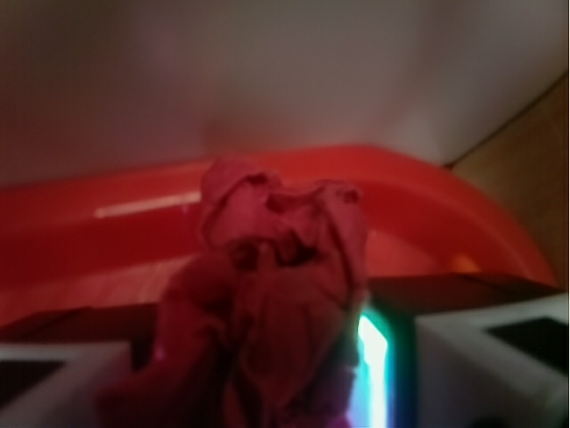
Does the point at (x=353, y=105) lie beyond 100mm of the camera?
nope
Say whether the point at (x=541, y=53) is located less than 30mm from the camera that shot this.
nope
Could you estimate how far the point at (x=260, y=124) is from the camera?
61mm
i need the depth for the point at (x=158, y=148)
60mm
Determine the distance from the point at (x=62, y=179) to the point at (x=384, y=178).
74mm
What is the distance between the camera and the point at (x=152, y=217)?
63mm
How far away does the point at (x=62, y=179) sit from the point where this was shot?
60mm
Give the depth of the point at (x=384, y=178) relative to the camera.
72mm
